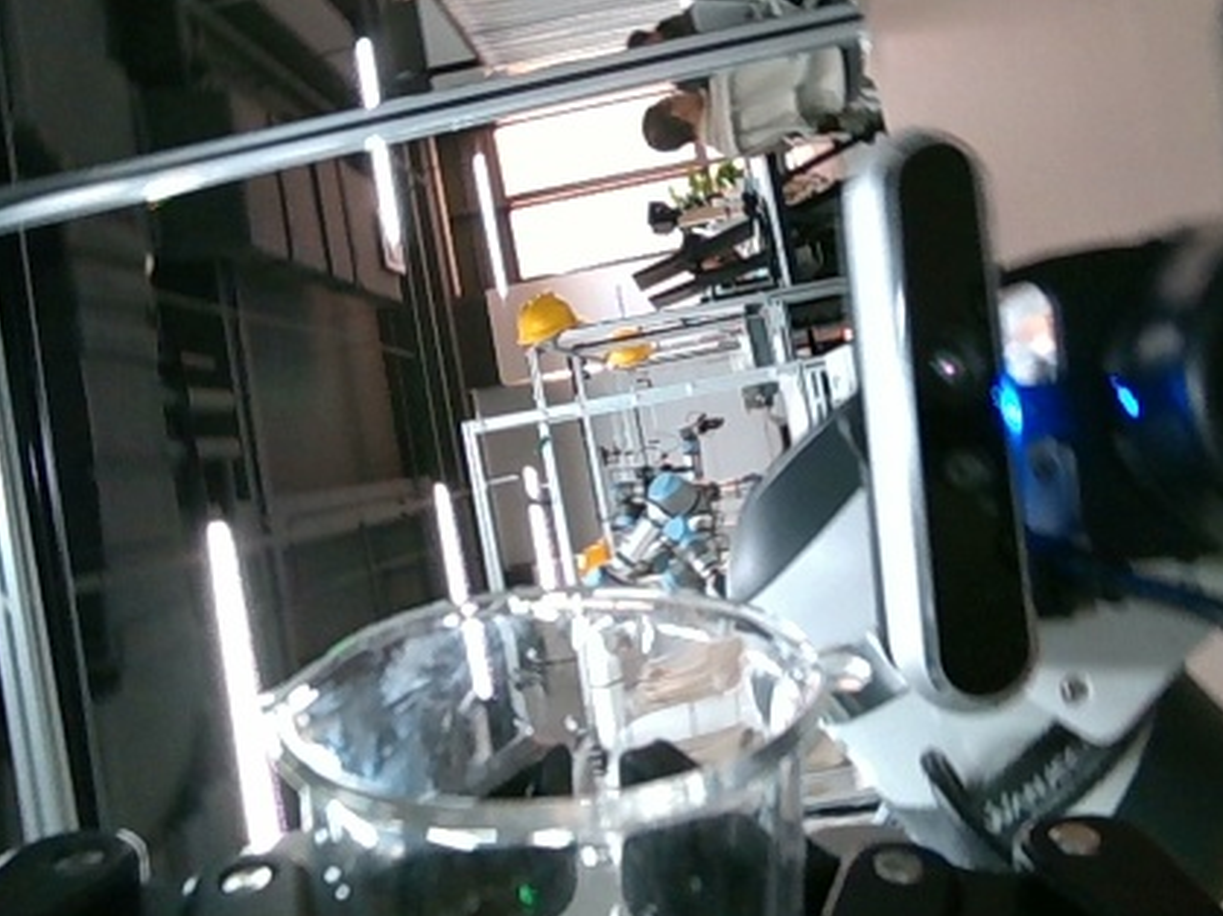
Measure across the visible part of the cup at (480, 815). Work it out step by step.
Actual span ≈ 4.7 cm
Edge pixels: (305, 815), (801, 815)
Span in the image = 801 − 305 = 496 px
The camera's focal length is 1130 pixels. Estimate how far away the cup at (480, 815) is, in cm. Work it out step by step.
Distance from the camera = focal length × actual span ÷ span in the image = 1130 × 4.7 ÷ 496 = 10.7 cm
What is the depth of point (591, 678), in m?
0.136
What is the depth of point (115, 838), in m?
0.104
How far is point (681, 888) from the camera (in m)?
0.101
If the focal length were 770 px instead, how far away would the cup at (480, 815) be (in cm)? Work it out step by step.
Distance from the camera = focal length × actual span ÷ span in the image = 770 × 4.7 ÷ 496 = 7.3 cm
